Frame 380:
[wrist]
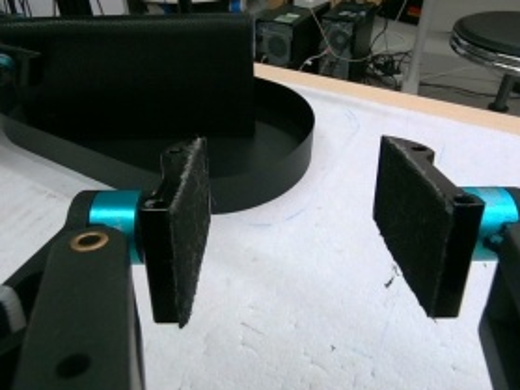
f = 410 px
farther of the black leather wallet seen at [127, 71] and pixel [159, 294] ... black leather wallet seen at [127, 71]
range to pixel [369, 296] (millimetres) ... 216
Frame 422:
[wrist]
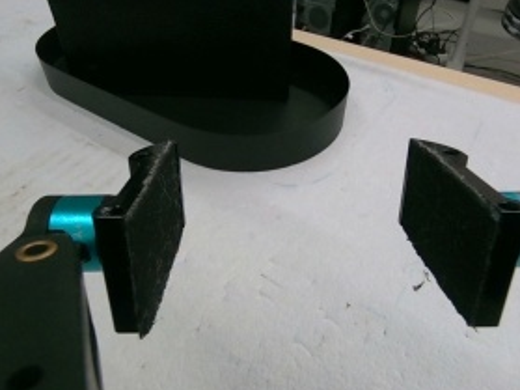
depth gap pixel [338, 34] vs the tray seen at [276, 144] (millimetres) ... 1323
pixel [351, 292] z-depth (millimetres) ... 204
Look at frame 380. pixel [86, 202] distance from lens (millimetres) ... 86
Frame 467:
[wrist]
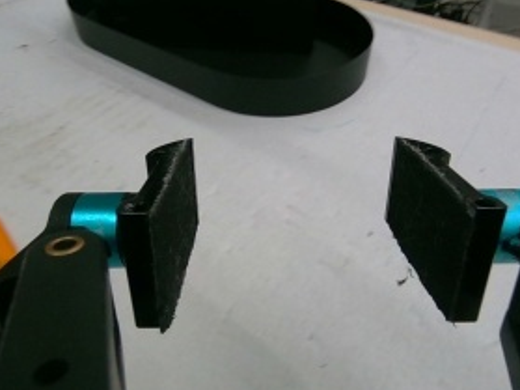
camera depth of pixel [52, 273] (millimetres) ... 66
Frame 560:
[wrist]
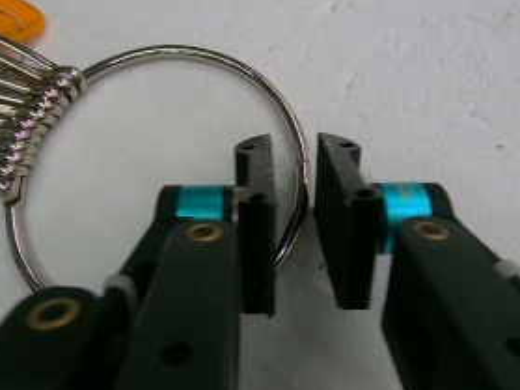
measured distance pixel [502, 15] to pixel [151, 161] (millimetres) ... 125
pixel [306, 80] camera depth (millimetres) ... 126
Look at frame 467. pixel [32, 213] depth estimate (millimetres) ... 223
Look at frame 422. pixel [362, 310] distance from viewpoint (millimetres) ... 196
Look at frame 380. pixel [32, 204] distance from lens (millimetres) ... 277
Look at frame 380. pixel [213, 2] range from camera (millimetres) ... 2883
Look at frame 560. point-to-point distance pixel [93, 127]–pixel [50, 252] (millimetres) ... 39
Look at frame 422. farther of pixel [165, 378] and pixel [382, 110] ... pixel [382, 110]
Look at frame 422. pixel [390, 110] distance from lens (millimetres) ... 328
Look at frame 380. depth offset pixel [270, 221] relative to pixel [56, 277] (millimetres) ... 198
